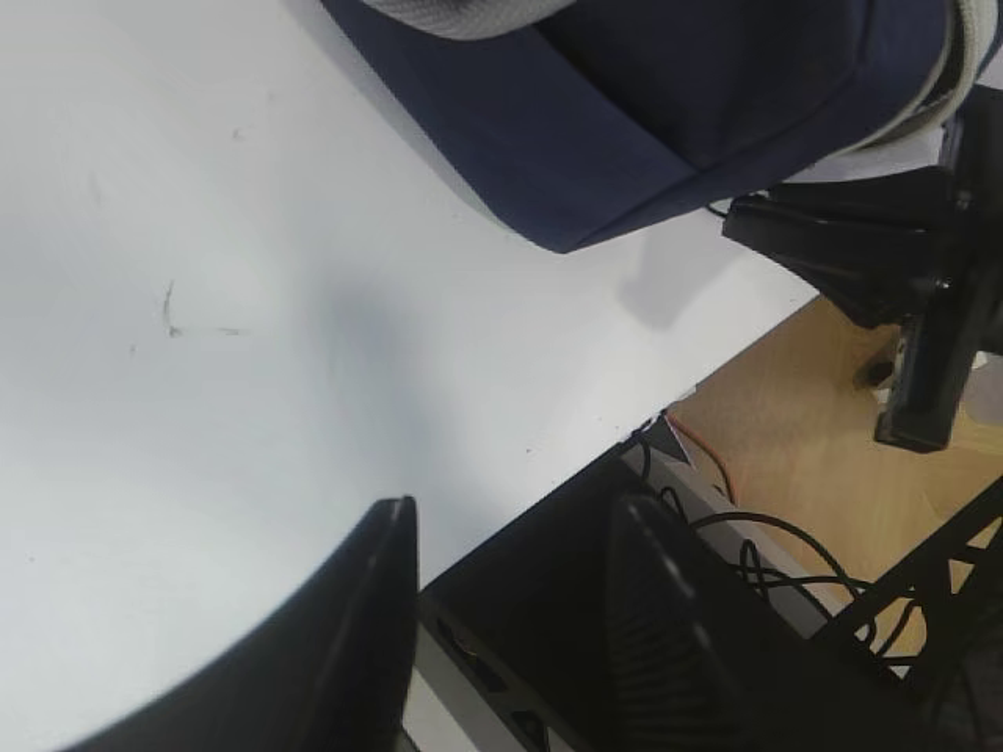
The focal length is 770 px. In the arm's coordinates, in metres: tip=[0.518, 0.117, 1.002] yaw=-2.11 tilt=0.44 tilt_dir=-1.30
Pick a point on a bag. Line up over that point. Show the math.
Bag: pixel (674, 110)
Where the gripper would land: (352, 406)
Offset right in the picture ≈ 0.072 m
Offset up in the picture ≈ 0.097 m
Picture right, in the arm's axes = (cos(yaw), sin(yaw)) = (cos(-2.11), sin(-2.11)) = (-0.513, -0.858)
Picture up, in the arm's axes = (-sin(yaw), cos(yaw)) = (0.858, -0.513)
Move = offset right · picture right + offset up · picture up = 0.072 · (-0.513, -0.858) + 0.097 · (0.858, -0.513) = (0.046, -0.112) m
Target = tip + move = (0.518, 0.117) + (0.046, -0.112) = (0.564, 0.005) m
Distance to move = √(0.046² + (-0.112)²) = 0.121 m
Lined up before the move (within 0.02 m)? 0.121 ≥ 0.02, so no
